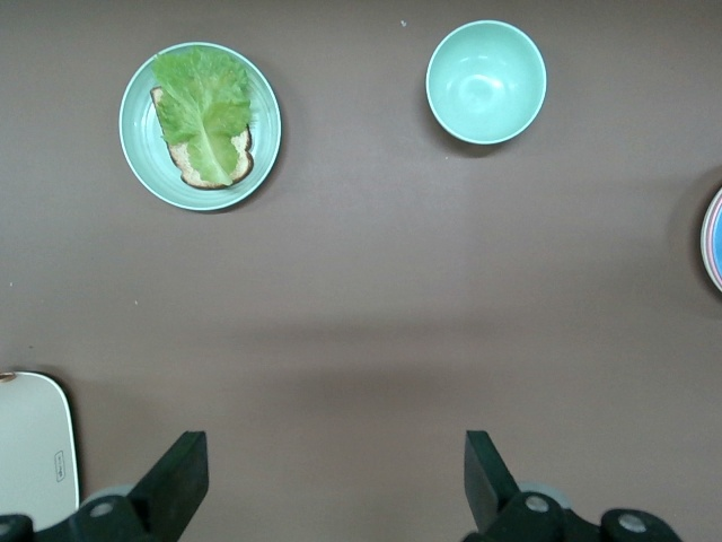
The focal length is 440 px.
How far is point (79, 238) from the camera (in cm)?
57.2
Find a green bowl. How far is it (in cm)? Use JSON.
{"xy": [487, 72], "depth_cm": 52.6}
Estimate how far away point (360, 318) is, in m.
0.570
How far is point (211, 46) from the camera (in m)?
0.520
